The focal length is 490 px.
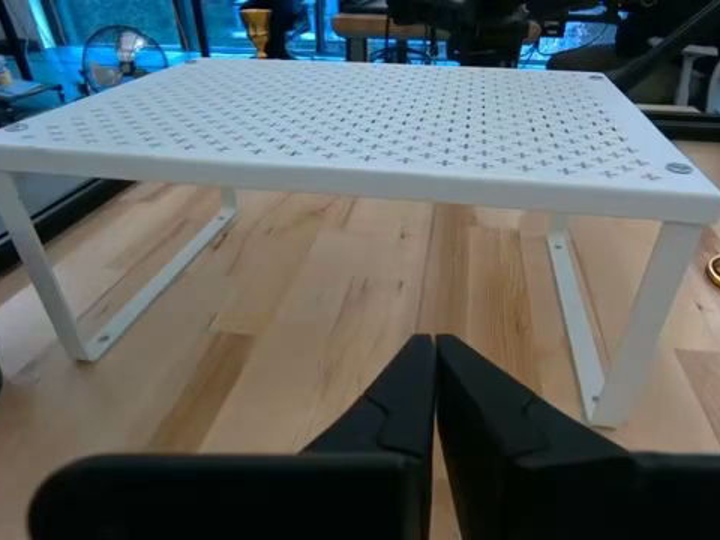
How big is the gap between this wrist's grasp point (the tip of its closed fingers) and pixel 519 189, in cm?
11.3

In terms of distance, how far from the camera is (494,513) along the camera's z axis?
6.5 cm

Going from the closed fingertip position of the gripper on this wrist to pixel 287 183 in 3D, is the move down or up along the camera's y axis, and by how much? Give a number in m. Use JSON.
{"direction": "up", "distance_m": 0.058}

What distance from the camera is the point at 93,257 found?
1.423ft

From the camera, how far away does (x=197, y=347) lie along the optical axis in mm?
336

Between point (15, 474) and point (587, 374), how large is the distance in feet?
1.076

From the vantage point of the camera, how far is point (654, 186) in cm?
18.5

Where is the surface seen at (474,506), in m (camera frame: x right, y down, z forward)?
(0.018, 0.037, 0.074)

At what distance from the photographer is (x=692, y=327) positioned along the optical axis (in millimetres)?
341

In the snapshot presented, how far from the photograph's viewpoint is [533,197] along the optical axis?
19.6 cm

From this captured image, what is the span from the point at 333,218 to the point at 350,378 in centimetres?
22.1

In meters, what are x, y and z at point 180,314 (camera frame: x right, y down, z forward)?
(-0.131, 0.033, 0.367)

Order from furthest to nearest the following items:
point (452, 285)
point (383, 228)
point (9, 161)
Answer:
point (383, 228)
point (452, 285)
point (9, 161)

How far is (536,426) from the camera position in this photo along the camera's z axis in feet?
0.207

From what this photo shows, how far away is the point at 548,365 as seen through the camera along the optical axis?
31.5 centimetres

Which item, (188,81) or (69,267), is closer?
(188,81)

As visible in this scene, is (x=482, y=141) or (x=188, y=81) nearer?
(x=482, y=141)

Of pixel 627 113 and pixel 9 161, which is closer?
pixel 9 161

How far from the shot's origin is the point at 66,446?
27.1 cm

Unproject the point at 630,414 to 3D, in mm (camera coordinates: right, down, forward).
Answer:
(162, 87, 279)

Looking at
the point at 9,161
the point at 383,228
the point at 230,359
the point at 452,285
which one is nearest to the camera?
the point at 9,161

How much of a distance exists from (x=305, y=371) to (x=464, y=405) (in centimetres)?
24.8

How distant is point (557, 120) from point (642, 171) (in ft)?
0.256

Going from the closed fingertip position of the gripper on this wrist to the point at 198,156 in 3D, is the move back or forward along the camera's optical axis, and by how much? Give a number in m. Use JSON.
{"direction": "forward", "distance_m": 0.115}

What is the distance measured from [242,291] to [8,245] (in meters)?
0.205

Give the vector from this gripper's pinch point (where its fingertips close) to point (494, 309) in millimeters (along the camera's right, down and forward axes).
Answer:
(86, 10, 258)

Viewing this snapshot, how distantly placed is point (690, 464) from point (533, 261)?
0.408 metres
